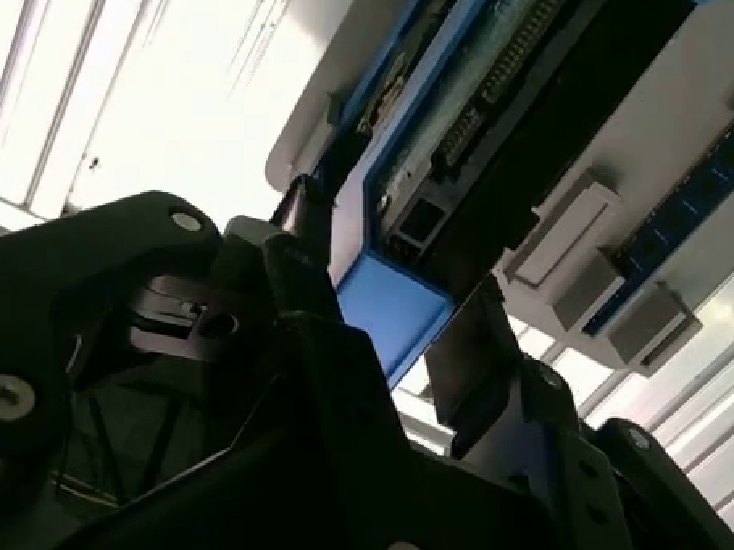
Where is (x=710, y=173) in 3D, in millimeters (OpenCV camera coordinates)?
(140, -41, 265)

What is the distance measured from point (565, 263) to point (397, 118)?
0.168 m

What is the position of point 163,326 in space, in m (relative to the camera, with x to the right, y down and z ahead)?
(-0.033, 0.008, 0.102)

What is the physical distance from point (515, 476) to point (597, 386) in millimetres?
266

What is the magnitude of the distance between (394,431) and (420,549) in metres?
0.017

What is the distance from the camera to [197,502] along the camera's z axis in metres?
0.068

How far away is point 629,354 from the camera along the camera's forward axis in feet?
0.983

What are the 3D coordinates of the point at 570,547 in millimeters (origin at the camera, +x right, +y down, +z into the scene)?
(24, 33, 77)

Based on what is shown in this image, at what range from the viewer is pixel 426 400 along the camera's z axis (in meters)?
0.349

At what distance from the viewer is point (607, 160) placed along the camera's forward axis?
0.274 metres

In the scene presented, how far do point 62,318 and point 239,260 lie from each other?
3.6 centimetres

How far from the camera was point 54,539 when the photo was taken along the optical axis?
0.060 m

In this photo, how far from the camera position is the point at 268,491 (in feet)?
0.240

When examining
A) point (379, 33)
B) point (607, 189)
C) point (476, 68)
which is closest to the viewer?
point (476, 68)

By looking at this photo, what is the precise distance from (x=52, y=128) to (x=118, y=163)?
30 mm

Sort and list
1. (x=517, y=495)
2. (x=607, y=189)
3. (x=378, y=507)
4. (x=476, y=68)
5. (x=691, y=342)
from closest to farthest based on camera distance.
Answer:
(x=378, y=507)
(x=517, y=495)
(x=476, y=68)
(x=607, y=189)
(x=691, y=342)

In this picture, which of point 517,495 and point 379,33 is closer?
point 517,495

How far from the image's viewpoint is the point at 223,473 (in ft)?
0.239

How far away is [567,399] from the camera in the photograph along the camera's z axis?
118mm

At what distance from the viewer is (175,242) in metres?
0.097

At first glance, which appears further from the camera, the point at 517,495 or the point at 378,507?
the point at 517,495

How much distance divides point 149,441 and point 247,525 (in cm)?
132.7
